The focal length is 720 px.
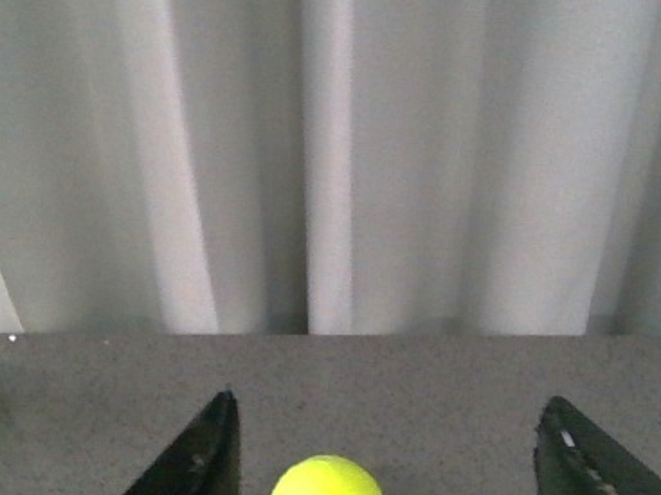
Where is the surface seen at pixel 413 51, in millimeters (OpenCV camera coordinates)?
(56, -133, 489)

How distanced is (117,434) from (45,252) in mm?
169

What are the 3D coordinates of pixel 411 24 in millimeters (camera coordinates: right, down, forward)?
(54, -149, 478)

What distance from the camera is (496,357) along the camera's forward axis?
58.7 cm

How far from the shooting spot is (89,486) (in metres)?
0.469

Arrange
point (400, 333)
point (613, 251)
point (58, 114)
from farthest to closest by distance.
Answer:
point (400, 333), point (613, 251), point (58, 114)

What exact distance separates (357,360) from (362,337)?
3.1 centimetres

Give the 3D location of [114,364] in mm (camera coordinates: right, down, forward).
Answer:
(-175, 95, 577)

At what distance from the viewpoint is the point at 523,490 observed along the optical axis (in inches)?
18.43

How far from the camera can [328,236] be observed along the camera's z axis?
554 mm

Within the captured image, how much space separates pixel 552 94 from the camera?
504mm

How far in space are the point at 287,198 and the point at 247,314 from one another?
0.357 ft

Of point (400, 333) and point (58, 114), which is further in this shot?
point (400, 333)

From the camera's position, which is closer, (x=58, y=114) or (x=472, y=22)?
(x=472, y=22)

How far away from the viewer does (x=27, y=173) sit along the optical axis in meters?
0.543

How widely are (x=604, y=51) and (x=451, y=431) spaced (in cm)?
28.1

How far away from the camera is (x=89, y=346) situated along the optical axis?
0.598 meters

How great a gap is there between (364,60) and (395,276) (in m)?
0.189

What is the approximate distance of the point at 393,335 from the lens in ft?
2.008

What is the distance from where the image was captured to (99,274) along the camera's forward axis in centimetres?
62.1

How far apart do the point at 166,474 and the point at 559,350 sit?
1.834 feet

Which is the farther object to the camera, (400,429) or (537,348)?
(537,348)

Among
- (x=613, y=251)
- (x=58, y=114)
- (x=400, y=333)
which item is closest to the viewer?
(x=58, y=114)
